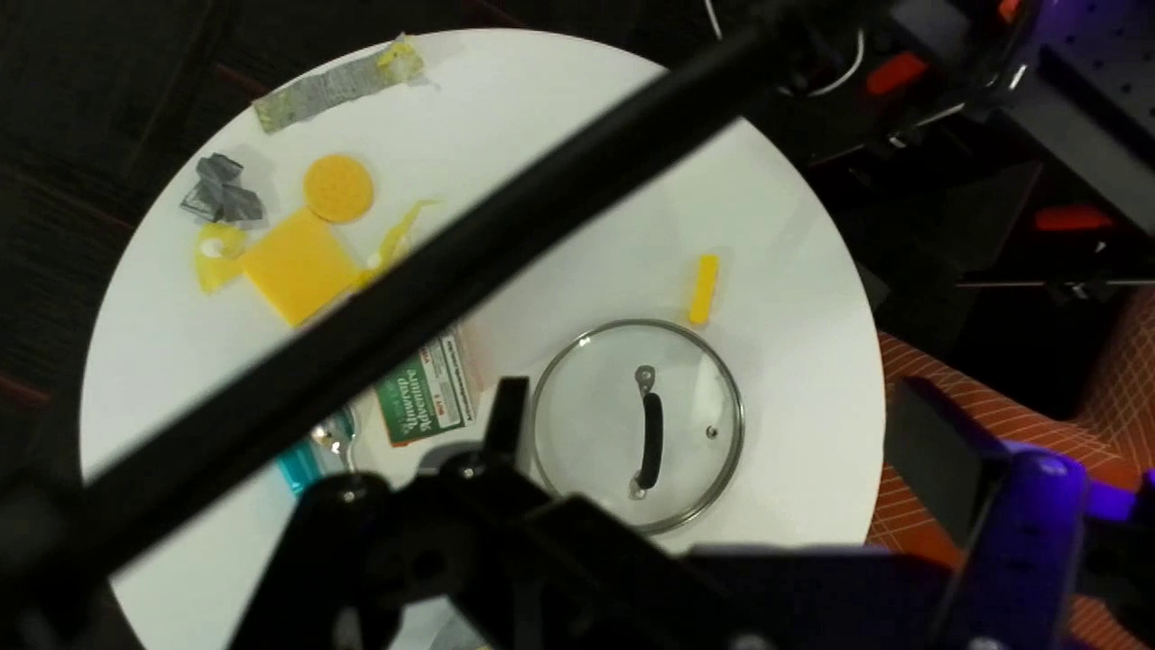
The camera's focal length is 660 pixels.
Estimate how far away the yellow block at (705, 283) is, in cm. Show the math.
Physical span ≈ 5.5 cm
Opposite edges: (697, 325), (711, 254)
Span in the image = √((711 - 697)² + (325 - 254)²) = 72 px
Distance = focal length · physical span / span in the image = 660 · 5.5 / 72 = 50.4 cm
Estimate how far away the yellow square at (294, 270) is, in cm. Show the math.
Physical span ≈ 6.4 cm
Opposite edges: (263, 293), (336, 240)
Span in the image = √((336 - 263)² + (293 - 240)²) = 90 px
Distance = focal length · physical span / span in the image = 660 · 6.4 / 90 = 46.9 cm
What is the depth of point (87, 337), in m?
1.131
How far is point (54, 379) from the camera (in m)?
1.131
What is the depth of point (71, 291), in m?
1.122
